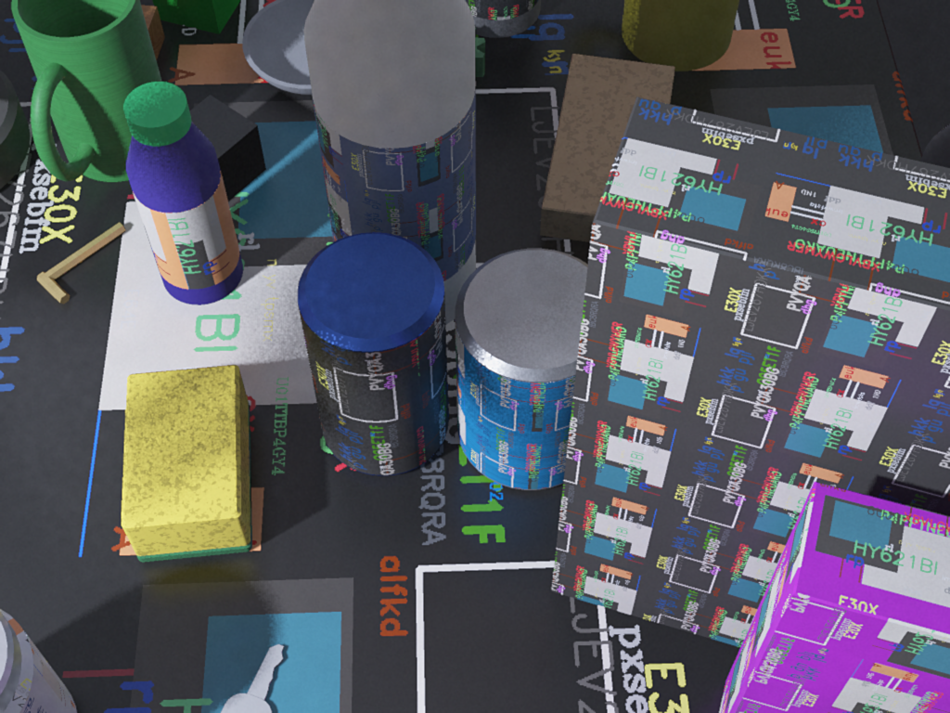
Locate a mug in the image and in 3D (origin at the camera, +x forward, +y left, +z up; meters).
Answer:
[84, 81], at (0.725, 0.210, 0.148)

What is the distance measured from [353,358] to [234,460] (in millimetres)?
95

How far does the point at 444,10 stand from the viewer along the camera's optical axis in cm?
57.3

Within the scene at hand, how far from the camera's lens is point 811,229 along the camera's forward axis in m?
0.413

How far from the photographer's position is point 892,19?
185.5 cm

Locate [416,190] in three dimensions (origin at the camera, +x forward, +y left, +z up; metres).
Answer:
(0.635, 0.028, 0.078)

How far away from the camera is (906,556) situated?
1.462 feet

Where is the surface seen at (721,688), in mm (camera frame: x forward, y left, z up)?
(625, -114, -154)

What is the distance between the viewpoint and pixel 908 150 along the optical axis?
806 millimetres

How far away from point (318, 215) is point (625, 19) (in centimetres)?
23.5

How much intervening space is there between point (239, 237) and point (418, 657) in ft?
0.896

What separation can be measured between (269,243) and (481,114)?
0.514ft

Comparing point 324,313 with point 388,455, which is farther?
point 388,455

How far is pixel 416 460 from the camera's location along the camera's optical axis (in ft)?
2.222

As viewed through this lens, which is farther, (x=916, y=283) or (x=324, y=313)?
(x=324, y=313)

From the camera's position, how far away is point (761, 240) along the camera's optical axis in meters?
0.410

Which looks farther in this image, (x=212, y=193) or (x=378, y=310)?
(x=212, y=193)

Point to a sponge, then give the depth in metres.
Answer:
(187, 463), 0.645 metres

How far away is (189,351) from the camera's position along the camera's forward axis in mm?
728
